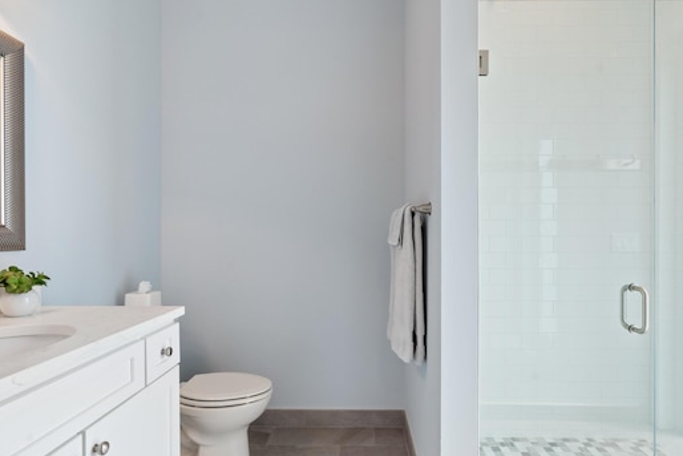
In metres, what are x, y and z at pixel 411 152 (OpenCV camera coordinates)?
(0.34, -0.37, 2.24)

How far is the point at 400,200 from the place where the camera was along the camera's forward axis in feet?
8.27

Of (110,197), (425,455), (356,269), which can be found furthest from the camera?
(356,269)

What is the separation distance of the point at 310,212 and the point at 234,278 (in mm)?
562

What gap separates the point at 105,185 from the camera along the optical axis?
2043 mm

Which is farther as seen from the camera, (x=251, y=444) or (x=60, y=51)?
(x=251, y=444)

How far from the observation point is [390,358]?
2527 mm

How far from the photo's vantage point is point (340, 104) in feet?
8.37

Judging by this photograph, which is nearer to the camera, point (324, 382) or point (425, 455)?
point (425, 455)

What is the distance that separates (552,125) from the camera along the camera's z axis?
6.37ft

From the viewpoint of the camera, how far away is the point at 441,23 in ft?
4.72

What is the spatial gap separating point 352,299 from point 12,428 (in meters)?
1.88

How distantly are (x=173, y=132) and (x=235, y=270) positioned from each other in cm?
85

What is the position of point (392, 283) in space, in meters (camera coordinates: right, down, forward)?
(0.24, 0.26, 2.10)

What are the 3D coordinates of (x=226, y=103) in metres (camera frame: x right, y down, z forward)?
(-0.64, -0.69, 2.58)

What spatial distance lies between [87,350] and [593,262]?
187cm

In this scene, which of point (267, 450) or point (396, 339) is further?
point (267, 450)

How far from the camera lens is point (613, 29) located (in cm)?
190

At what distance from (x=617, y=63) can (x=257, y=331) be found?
2163mm

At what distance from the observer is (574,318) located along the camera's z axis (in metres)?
1.94

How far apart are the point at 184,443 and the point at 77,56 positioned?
1.81m

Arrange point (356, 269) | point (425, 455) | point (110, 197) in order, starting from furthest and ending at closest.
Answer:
1. point (356, 269)
2. point (110, 197)
3. point (425, 455)

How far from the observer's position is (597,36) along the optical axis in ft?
6.32
